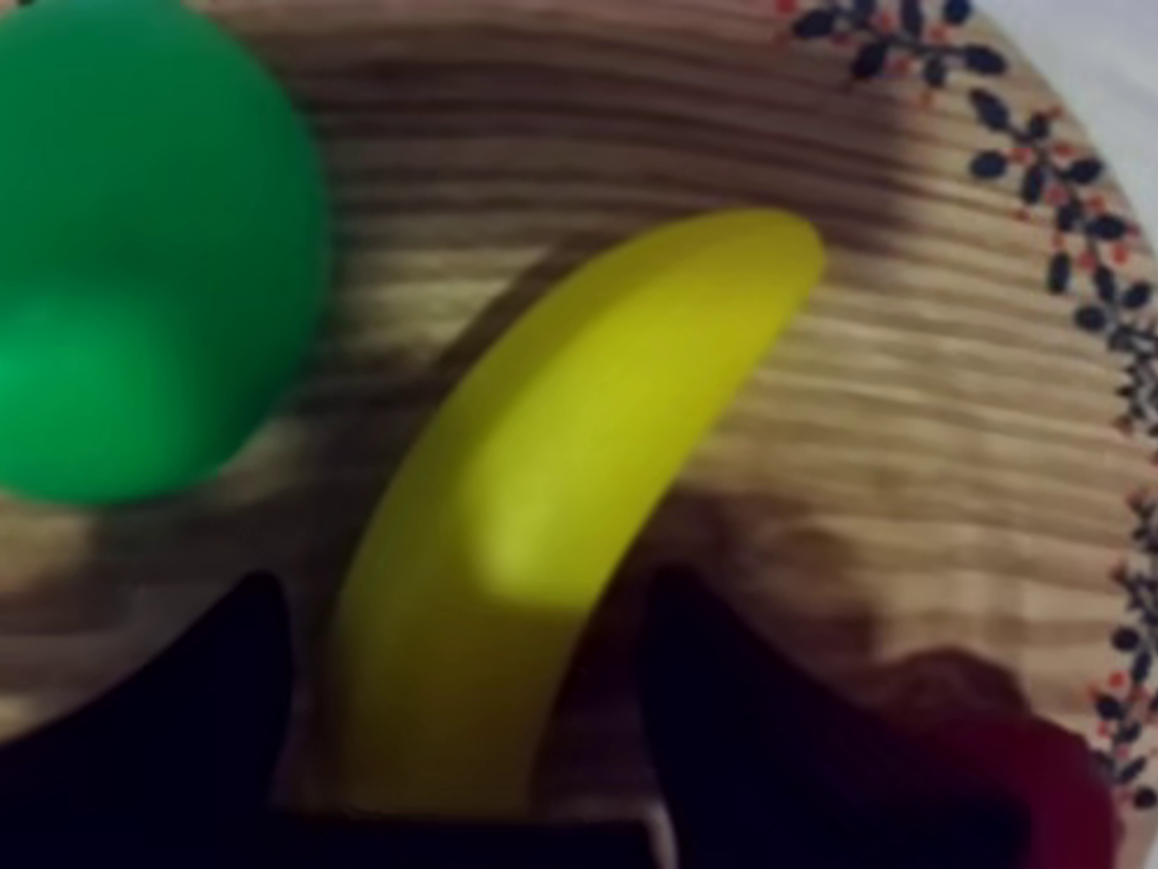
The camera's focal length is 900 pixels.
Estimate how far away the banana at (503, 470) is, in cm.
11.5
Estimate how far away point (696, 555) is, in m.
0.141
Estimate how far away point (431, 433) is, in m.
0.114
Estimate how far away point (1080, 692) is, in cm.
13.9
